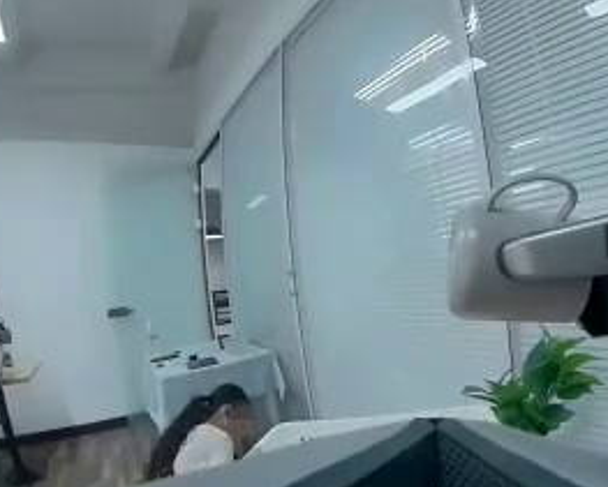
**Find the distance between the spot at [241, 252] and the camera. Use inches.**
95.9in

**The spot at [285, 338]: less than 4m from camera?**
yes

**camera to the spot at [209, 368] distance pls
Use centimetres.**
184.5cm

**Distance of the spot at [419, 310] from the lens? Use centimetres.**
99.4cm

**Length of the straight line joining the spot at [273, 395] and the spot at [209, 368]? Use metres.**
0.404m

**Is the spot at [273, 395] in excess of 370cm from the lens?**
no

